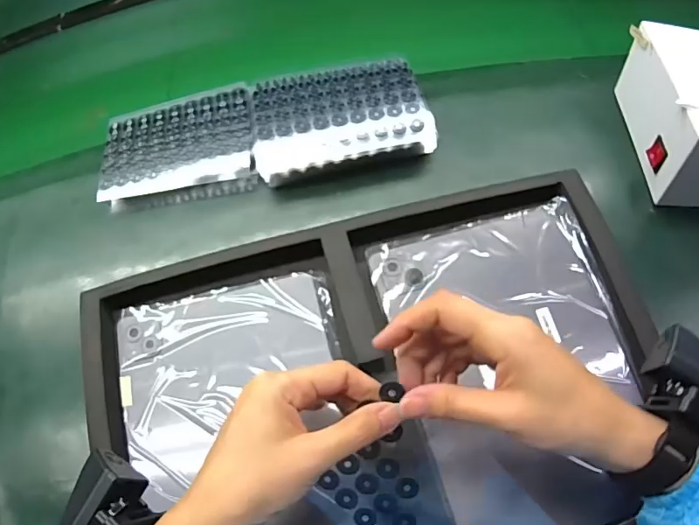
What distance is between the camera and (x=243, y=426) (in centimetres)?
25.3

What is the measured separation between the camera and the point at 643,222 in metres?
0.450

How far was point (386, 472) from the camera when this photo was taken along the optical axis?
0.291 m

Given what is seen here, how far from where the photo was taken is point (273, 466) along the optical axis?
243mm

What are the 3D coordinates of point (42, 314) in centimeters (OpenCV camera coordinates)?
(-28.7, 4.8, 44.3)

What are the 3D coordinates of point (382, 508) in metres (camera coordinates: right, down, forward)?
(0.019, 0.143, 0.291)

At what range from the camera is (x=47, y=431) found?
0.397 metres

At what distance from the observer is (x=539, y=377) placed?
0.242m

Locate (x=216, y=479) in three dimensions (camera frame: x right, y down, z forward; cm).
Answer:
(-6.4, 10.4, 23.8)

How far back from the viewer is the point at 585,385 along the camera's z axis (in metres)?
0.241

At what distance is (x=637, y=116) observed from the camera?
46.6 cm

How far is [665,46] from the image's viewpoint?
41.3cm
